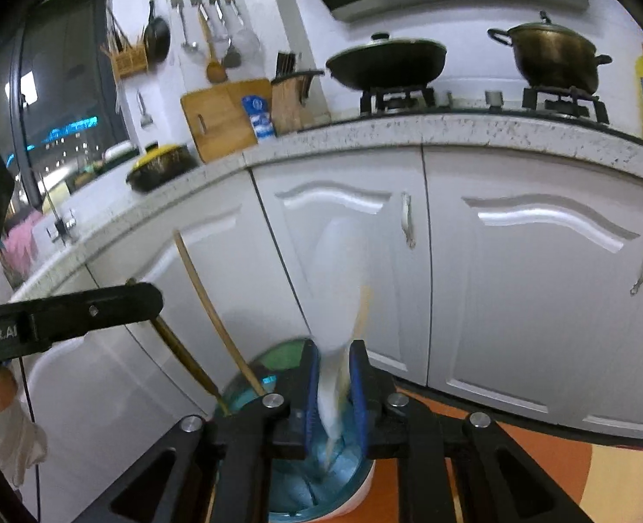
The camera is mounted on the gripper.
camera to pixel column 175, row 228 distance pls
(A) 2.458 metres (B) 1.146 metres (C) 0.535 metres (D) 0.249 metres
-> (C) 0.535 metres
How far is pixel column 513, row 220 located from pixel column 556, row 294?
(A) 0.351 metres (B) 0.235 metres (C) 0.157 metres (D) 0.524 metres
-> (C) 0.157 metres
Quick one: pixel column 513, row 220 or pixel column 489, row 299, which is farther out from the camera?
(A) pixel column 513, row 220 (B) pixel column 489, row 299
-> (B) pixel column 489, row 299
From this vantage point, how far off is pixel column 556, row 294?
(A) 0.687 metres (B) 0.322 metres
-> (B) 0.322 metres
For pixel column 428, row 173 and pixel column 425, row 129, whose distance to the camera is larger?
(A) pixel column 428, row 173 (B) pixel column 425, row 129
-> (A) pixel column 428, row 173
